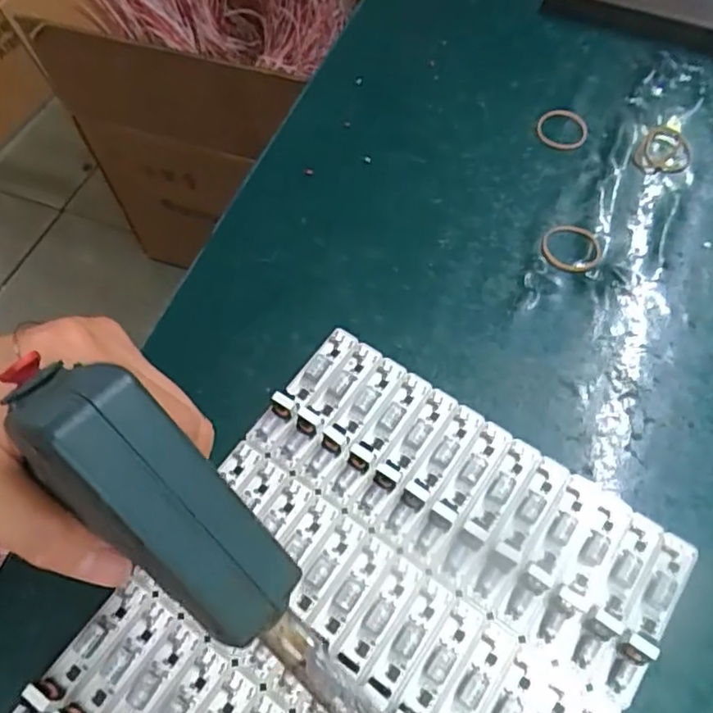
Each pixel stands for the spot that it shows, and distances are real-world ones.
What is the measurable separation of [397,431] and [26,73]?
1.395 m

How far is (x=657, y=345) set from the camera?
30.8cm

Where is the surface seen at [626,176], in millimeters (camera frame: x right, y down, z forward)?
(157, -105, 356)

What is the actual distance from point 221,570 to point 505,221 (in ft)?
0.848

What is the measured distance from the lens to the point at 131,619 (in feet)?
0.843

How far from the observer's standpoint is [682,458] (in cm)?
28.2

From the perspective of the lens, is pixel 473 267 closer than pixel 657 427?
No

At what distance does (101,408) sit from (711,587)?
0.251 metres

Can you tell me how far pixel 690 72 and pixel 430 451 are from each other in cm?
31.2

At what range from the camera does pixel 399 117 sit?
38.8 centimetres

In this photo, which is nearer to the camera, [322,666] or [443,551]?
[322,666]

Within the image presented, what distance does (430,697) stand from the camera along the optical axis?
0.790 ft

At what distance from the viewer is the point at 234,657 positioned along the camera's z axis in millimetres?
249

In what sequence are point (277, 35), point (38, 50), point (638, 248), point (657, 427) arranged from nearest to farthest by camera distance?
point (657, 427)
point (638, 248)
point (38, 50)
point (277, 35)

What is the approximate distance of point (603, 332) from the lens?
0.311m

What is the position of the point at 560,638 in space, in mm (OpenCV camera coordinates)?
(83, 115, 249)

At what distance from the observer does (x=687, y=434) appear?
0.289 meters

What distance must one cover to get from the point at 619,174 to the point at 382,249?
147 mm

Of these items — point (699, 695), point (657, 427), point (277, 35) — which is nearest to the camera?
point (699, 695)

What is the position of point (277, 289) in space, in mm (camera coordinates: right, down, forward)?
(-43, -37, 336)

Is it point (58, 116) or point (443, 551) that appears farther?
point (58, 116)

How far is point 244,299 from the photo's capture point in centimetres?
33.3

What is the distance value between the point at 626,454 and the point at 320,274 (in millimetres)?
181
